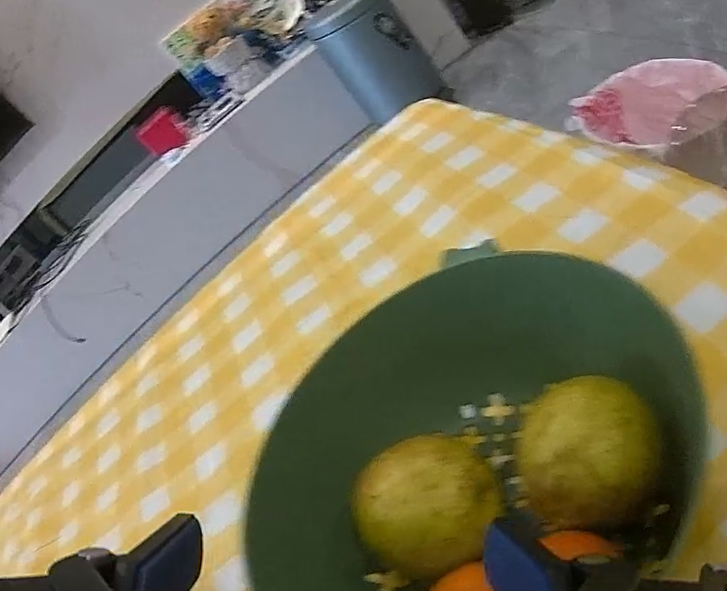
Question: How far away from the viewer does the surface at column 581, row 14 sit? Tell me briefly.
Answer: From the lens, the surface at column 581, row 14 is about 1.6 metres away.

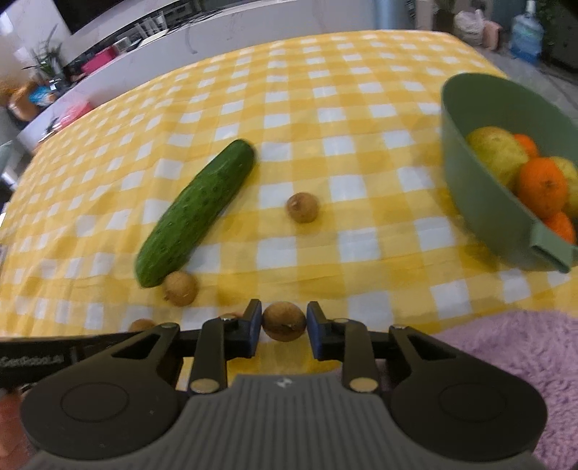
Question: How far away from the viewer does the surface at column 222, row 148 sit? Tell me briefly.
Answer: From the lens, the surface at column 222, row 148 is about 0.3 metres away.

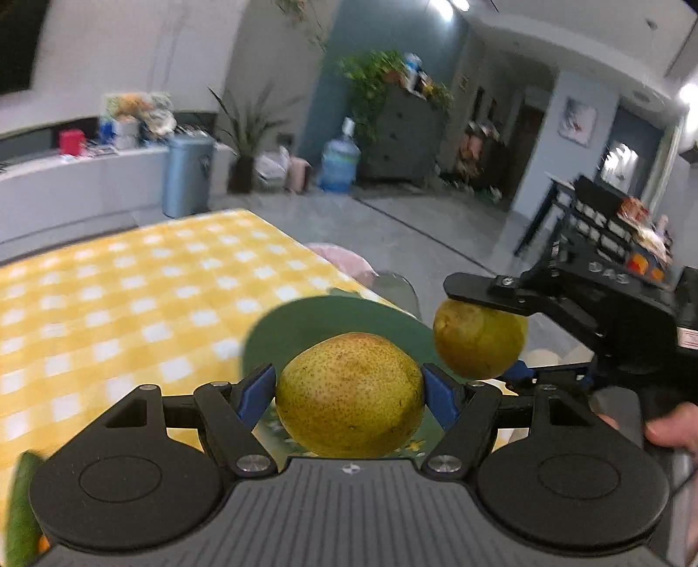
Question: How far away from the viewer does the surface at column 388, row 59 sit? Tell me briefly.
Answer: From the lens, the surface at column 388, row 59 is about 2.2 metres away.

